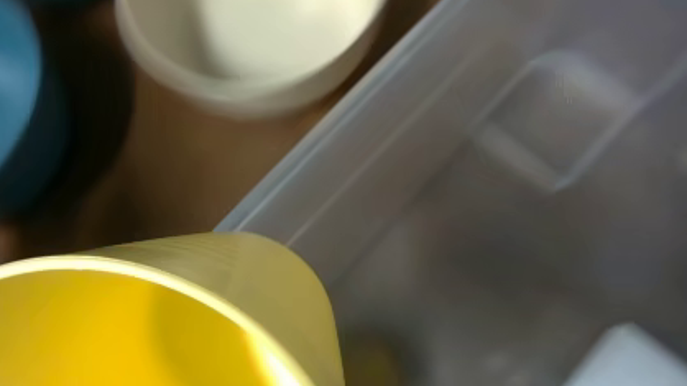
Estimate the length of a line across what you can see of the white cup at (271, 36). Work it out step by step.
Real size ≈ 15.3 cm
Edge pixels: (122, 36), (373, 36)
Apparent size = 373 - 122 = 251 px
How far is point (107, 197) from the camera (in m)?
0.365
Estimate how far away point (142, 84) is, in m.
0.385
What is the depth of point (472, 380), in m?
0.310
